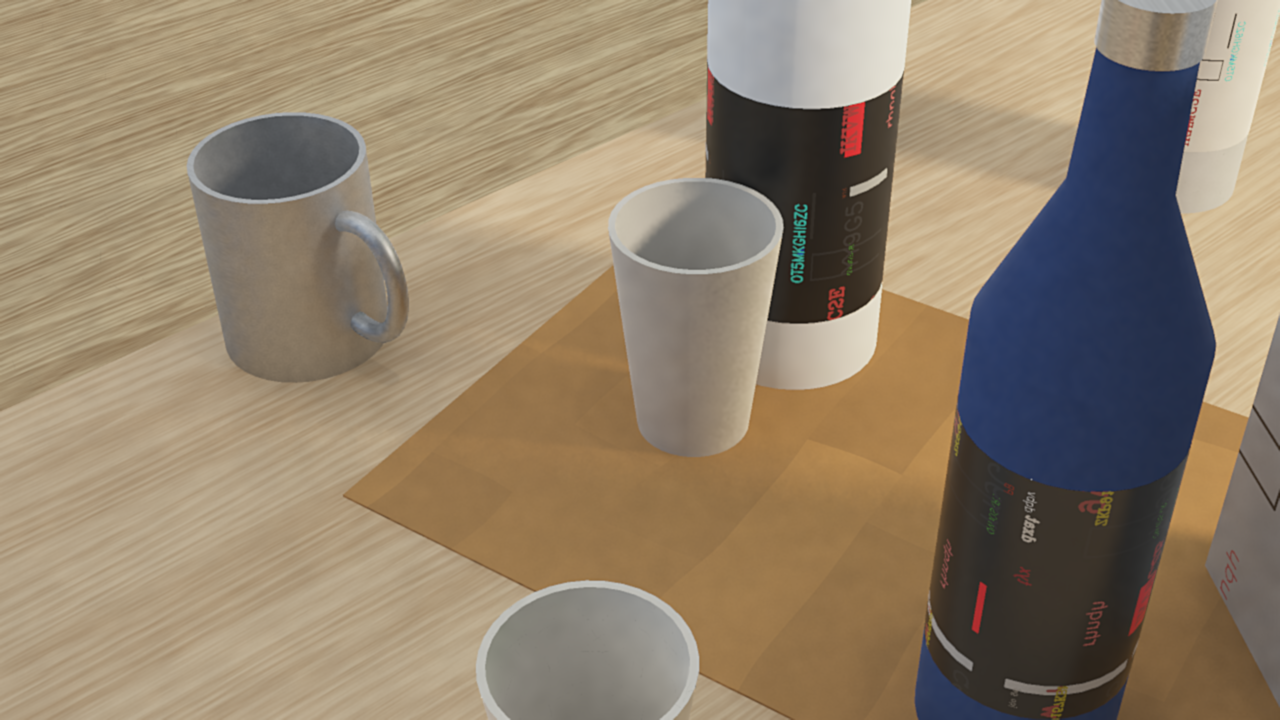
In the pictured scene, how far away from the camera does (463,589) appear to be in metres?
0.672

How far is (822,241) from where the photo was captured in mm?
720

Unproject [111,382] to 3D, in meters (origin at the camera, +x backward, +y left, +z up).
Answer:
(-0.785, 0.262, -0.011)

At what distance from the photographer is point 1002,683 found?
1.827 feet

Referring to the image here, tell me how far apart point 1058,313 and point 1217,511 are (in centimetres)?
27.7

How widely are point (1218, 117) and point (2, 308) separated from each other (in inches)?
59.22

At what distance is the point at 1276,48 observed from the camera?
1.049 meters

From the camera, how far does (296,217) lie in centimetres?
72.7

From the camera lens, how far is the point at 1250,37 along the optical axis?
0.830m

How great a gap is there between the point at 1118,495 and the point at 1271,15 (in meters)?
0.440

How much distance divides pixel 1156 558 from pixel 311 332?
0.414m

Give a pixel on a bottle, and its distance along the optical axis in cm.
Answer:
(1076, 404), 47.5 cm

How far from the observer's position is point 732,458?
734 millimetres

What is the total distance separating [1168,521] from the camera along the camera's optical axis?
1.721 ft

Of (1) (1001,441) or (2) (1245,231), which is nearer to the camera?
(1) (1001,441)

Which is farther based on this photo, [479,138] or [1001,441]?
[479,138]

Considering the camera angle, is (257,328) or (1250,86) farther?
(1250,86)

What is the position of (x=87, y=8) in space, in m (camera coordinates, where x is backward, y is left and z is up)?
(-2.545, 0.887, 0.564)
